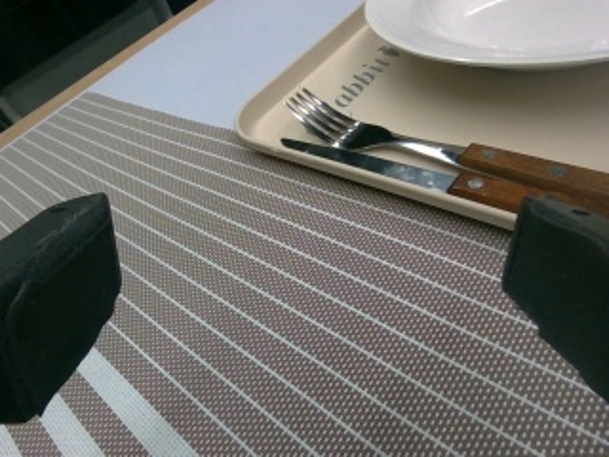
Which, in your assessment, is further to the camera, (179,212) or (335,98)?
(335,98)

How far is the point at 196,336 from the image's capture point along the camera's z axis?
0.17 metres

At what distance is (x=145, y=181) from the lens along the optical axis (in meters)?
0.26

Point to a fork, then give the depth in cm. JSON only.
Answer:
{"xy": [373, 138], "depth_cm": 22.4}

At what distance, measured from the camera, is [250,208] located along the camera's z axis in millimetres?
220

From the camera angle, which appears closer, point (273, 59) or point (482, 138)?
point (482, 138)

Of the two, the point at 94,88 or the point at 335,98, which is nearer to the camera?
the point at 335,98

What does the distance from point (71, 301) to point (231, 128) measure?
22.4cm

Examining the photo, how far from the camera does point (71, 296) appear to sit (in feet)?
0.23

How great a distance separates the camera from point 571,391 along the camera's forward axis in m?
0.13

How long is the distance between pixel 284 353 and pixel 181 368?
43 millimetres

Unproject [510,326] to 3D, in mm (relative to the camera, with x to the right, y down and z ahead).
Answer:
(70, 34, 145)

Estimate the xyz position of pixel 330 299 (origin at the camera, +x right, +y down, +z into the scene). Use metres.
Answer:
(0.010, 0.029, 0.169)

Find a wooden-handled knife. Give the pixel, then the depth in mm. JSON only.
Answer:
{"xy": [391, 172], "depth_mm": 202}

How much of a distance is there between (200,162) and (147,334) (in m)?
0.12

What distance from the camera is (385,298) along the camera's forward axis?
163mm

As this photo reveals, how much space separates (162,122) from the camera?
31.2cm

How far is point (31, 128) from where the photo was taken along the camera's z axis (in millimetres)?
374

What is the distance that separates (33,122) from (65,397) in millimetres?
319
